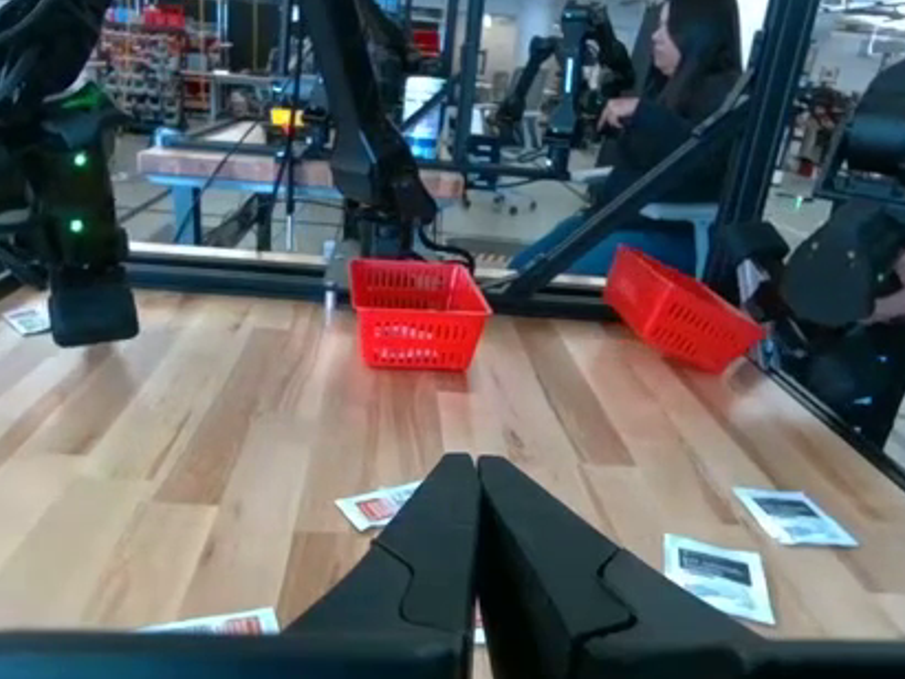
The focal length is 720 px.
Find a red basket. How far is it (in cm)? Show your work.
Position in the image: (441, 336)
Endpoints: (357, 315), (489, 315)
Size in pixels = 489 - 357 = 132 px
Real size ~ 10.9 cm
Depth = focal length * real size / size in pixels = 720 * 10.9 / 132 = 59.5 cm
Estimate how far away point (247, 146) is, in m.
1.91
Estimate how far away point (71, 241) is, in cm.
51.4
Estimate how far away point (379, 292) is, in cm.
70.6
